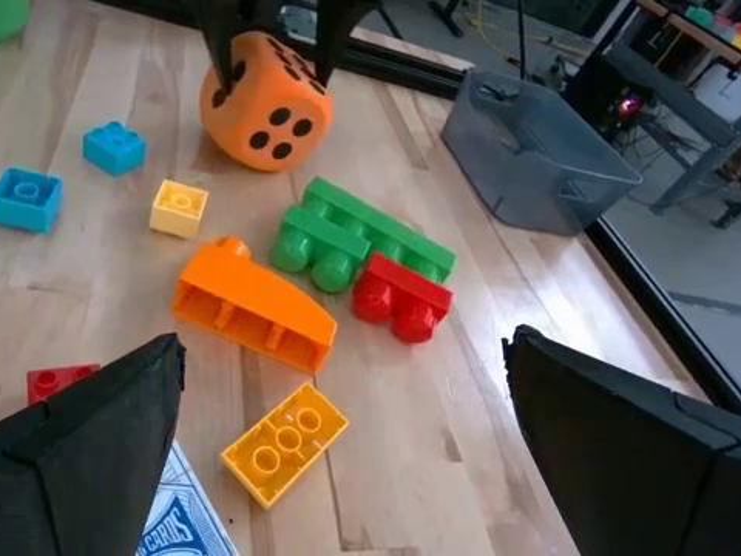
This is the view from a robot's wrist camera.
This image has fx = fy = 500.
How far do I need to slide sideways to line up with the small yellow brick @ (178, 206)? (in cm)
It comes to 9.7 centimetres to the left.
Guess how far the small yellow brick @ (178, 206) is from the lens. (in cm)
About 33.6 centimetres.
